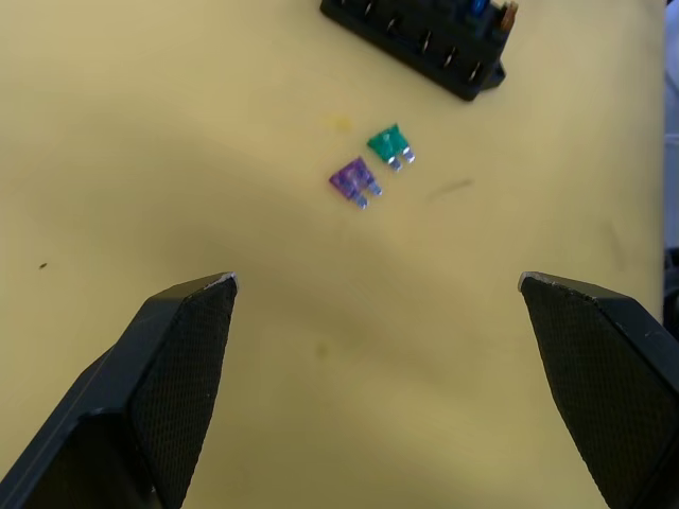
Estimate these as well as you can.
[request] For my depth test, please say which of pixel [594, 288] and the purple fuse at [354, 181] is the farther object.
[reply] The purple fuse at [354, 181]
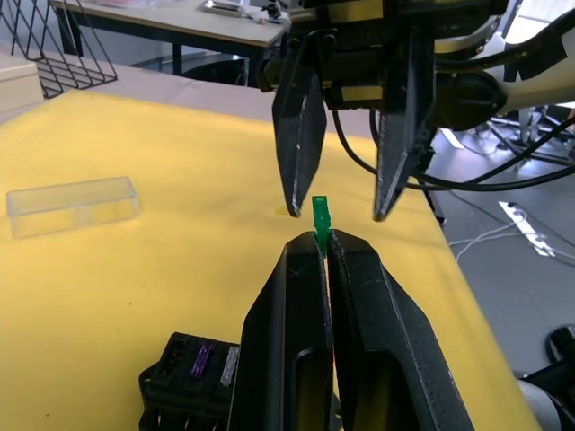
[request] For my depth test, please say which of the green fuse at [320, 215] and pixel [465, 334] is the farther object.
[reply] Pixel [465, 334]
